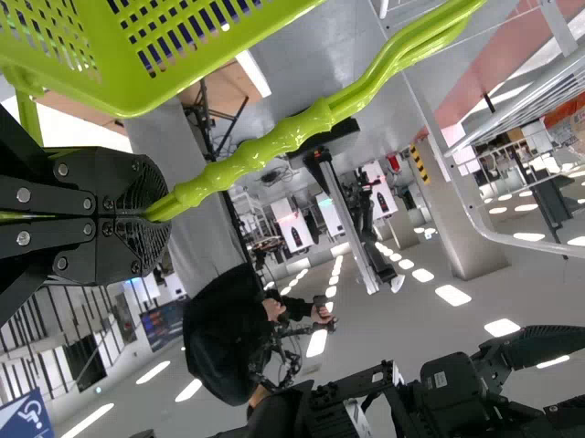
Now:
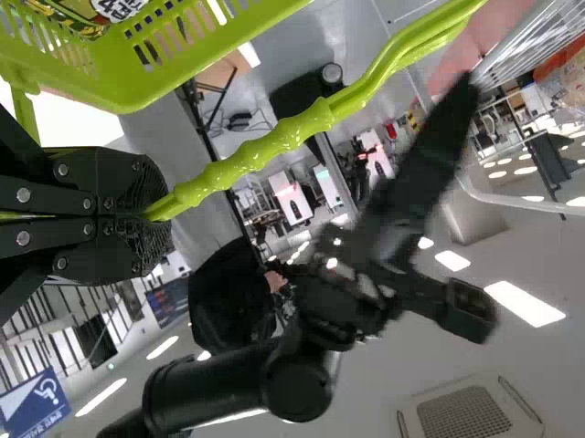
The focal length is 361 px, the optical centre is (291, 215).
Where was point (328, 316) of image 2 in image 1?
moved
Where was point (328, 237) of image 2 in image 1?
moved
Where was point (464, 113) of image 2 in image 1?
moved
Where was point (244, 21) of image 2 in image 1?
moved
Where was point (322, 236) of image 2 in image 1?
moved
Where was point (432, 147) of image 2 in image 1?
moved
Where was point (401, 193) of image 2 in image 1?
moved
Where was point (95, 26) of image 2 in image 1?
moved
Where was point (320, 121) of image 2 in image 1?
moved
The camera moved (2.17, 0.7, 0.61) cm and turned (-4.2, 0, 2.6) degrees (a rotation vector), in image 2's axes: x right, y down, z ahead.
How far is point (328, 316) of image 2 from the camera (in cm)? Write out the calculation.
Match in image 1: it moved, so can't triangulate
Depth by eye ~ 35.6 cm
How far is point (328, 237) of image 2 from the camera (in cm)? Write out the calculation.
Match in image 1: it moved, so can't triangulate
Depth by eye ~ 31.5 cm
